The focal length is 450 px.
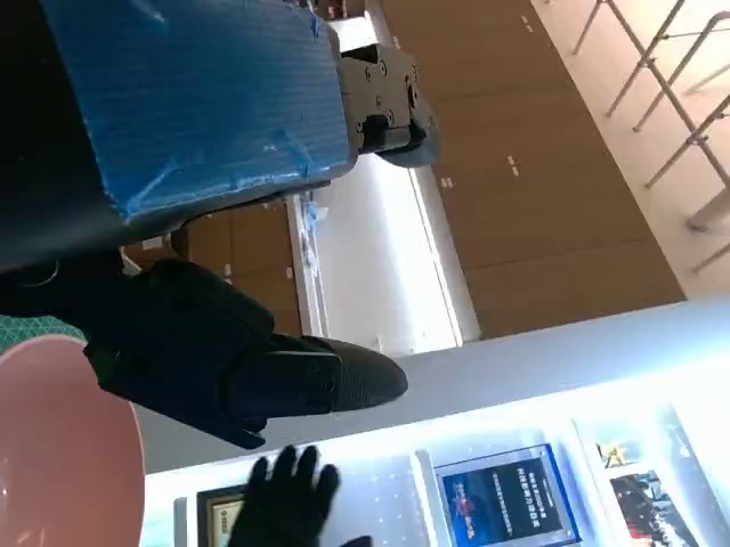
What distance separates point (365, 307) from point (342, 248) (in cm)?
29.0

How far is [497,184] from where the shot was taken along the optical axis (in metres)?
2.03

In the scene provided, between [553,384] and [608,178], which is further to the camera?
[608,178]

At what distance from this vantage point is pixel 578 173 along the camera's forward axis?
6.747 ft

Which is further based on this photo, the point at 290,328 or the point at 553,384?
the point at 290,328

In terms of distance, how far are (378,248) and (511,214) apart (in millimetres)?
610

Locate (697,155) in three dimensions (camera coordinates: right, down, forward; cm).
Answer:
(184.3, -66.8, 244.4)

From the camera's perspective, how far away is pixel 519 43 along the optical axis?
2.34 metres

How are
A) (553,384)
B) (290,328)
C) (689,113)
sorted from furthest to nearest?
(689,113)
(290,328)
(553,384)

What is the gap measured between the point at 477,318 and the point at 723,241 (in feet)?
4.94

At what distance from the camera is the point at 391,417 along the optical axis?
3.301 feet

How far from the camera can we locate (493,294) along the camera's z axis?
1.85 m

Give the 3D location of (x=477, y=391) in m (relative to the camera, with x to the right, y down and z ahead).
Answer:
(0.261, 0.264, 1.026)

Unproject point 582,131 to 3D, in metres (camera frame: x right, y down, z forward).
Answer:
(1.057, -0.701, 2.147)

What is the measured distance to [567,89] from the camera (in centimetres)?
224.1

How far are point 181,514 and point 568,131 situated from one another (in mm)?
2192

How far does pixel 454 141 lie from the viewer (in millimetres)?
2111

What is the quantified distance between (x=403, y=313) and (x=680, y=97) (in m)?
2.12

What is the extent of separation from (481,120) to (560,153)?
40.1cm

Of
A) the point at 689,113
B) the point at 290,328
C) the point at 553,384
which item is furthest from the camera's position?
the point at 689,113

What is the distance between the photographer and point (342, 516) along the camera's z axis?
3.664ft

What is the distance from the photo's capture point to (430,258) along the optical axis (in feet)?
6.64

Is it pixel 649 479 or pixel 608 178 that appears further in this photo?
pixel 608 178
